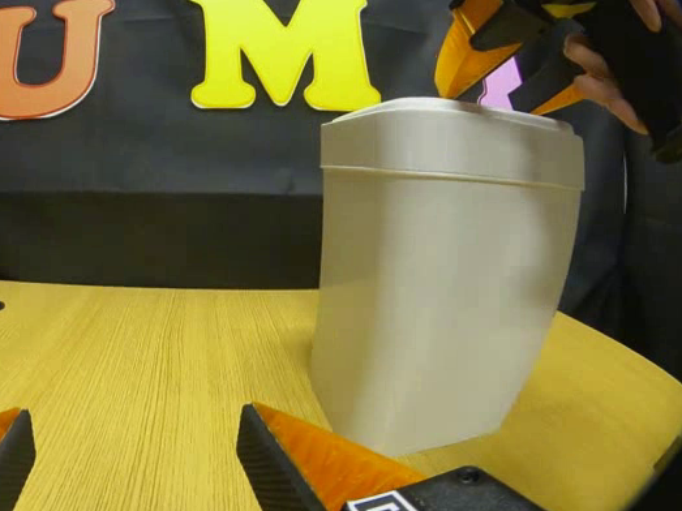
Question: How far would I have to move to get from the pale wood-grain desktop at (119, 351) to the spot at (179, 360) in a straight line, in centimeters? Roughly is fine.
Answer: The distance is about 7cm.

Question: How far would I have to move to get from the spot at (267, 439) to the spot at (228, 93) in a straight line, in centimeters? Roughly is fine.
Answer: The distance is about 65cm.

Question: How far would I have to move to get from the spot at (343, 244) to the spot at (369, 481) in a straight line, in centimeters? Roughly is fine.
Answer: The distance is about 25cm.

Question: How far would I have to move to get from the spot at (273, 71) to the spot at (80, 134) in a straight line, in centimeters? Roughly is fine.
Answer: The distance is about 36cm.

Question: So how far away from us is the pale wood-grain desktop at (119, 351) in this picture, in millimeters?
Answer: Close to 395mm.

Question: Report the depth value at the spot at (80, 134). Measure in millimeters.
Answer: It's about 546mm away.

